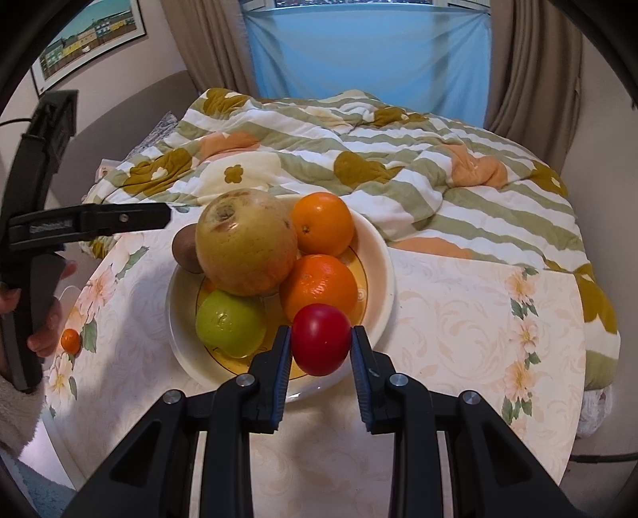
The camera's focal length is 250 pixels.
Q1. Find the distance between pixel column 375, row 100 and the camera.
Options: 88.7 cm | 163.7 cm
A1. 88.7 cm

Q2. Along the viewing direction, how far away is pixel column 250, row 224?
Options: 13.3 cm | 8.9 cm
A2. 13.3 cm

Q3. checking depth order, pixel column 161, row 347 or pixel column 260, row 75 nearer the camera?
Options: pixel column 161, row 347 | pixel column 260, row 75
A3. pixel column 161, row 347

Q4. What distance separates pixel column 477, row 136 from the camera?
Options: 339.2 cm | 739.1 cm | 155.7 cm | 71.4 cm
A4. 71.4 cm

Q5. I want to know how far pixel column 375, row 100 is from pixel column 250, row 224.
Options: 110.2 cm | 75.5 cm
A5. 110.2 cm

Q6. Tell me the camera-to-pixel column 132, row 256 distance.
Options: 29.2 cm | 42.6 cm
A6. 29.2 cm

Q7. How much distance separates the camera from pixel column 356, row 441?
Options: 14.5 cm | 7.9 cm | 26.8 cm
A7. 14.5 cm

